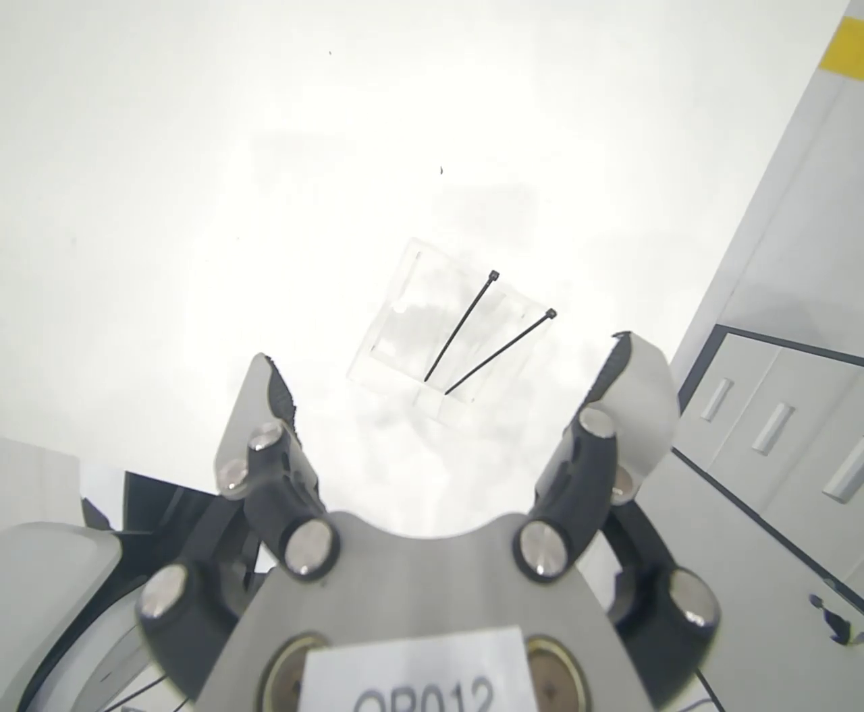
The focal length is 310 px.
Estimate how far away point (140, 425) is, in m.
0.240
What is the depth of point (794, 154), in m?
0.785
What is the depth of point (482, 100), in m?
0.181
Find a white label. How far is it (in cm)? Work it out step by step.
Position in the image: (478, 671)
Endpoints: (304, 669), (528, 669)
Size in the image = 528 − 304 = 224 px
Actual size ≈ 3.2 cm
Distance = focal length × actual size / size in the image = 310 × 3.2 / 224 = 4.4 cm
